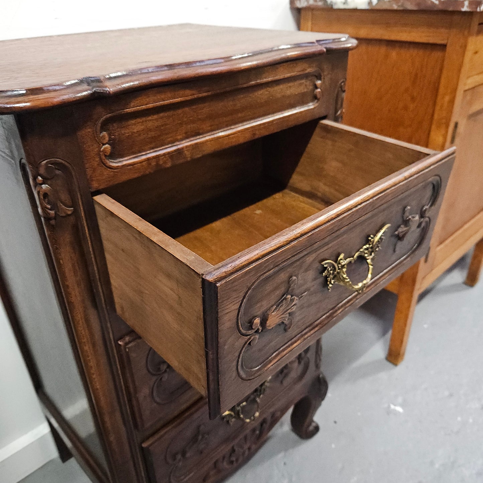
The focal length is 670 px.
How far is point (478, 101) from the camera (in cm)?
111.6
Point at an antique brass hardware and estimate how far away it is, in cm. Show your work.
Position in the image: (342, 262)
Edge pixels: (327, 287), (390, 225)
Size in the image = sqrt((390 - 327)^2 + (287 - 225)^2) = 88 px
Actual size ≈ 10.0 cm
Distance = focal length * actual size / size in the image = 670 * 10.0 / 88 = 76.1 cm
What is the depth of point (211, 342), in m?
0.644
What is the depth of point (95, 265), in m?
0.733
